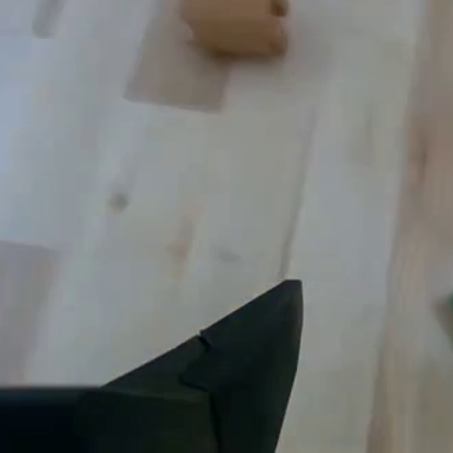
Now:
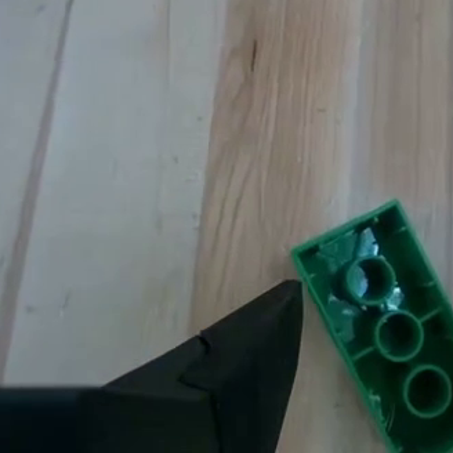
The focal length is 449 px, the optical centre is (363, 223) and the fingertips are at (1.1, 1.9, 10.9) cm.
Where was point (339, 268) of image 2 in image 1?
out of view
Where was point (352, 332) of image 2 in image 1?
out of view
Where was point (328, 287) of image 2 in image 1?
out of view
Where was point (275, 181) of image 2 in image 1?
[437, 248]
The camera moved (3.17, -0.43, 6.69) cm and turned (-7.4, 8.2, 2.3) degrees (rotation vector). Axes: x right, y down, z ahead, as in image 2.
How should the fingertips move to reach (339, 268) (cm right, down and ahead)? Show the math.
Match in image 1: out of view, so can't triangulate
Estimated depth ≈ 12.6 cm
Right of the camera = (x − centre x) × depth / focal length = (339 − 363) × 12.6 / 449 = -0.7 cm
Down from the camera = (y − centre y) × depth / focal length = (268 − 223) × 12.6 / 449 = 1.3 cm
Offset = (right, down, depth) − fingertips = (-0.7, 1.3, 12.6) − (1.1, 1.9, 10.9) = (-1.8, -0.6, 1.7) cm
Would closing now pinch that exact spot? no
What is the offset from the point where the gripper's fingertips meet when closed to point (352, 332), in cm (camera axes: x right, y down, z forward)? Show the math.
Match in image 1: out of view, so can't triangulate
Estimated depth ≈ 12.3 cm
Right of the camera = (x − centre x) × depth / focal length = (352 − 363) × 12.3 / 449 = -0.3 cm
Down from the camera = (y − centre y) × depth / focal length = (332 − 223) × 12.3 / 449 = 3.0 cm
Offset = (right, down, depth) − fingertips = (-0.3, 3.0, 12.3) − (1.1, 1.9, 10.9) = (-1.4, 1.1, 1.4) cm
Would closing now pinch that exact spot? maybe
